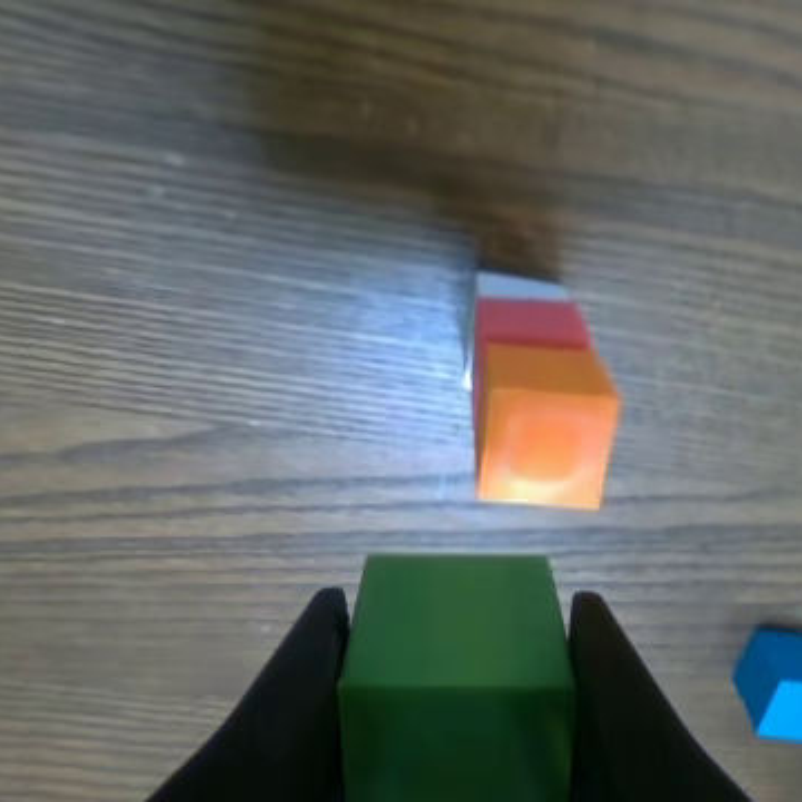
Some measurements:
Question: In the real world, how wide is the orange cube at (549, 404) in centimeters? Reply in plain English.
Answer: 2.8 centimetres

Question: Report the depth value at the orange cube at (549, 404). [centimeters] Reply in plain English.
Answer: Roughly 14.5 centimetres from the viewpoint.

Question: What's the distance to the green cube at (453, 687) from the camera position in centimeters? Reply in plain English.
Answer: Looks like 7.8 centimetres.

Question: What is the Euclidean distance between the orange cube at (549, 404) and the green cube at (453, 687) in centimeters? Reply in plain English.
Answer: I'd say 7.6 centimetres.

